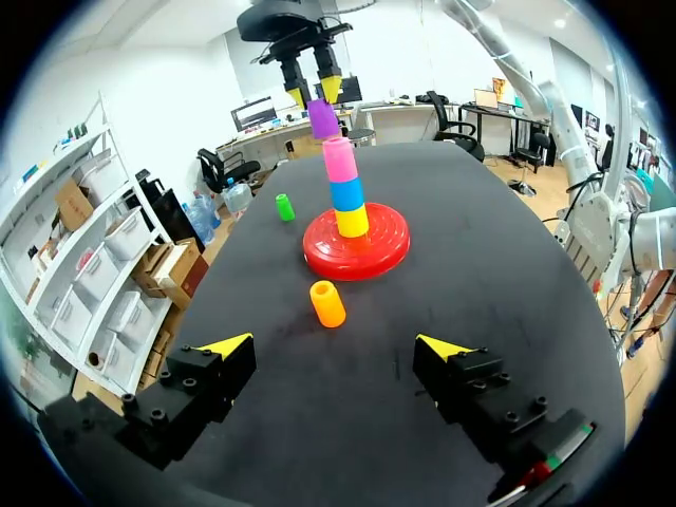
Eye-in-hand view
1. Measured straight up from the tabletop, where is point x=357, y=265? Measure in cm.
Around 2.3 centimeters.
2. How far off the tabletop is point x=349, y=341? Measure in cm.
Around 0.0 centimeters.
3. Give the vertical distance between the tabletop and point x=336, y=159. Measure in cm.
Around 15.1 centimeters.
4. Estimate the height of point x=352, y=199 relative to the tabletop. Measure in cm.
Around 9.1 centimeters.
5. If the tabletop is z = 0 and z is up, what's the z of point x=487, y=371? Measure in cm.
Around 14.1 centimeters.
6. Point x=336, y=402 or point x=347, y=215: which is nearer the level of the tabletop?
Point x=336, y=402.
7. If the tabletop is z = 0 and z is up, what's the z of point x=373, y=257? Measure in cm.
Around 2.4 centimeters.
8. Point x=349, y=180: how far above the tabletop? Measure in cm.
Around 11.8 centimeters.
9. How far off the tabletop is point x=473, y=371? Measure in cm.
Around 14.4 centimeters.
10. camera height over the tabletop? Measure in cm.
Around 22.3 centimeters.
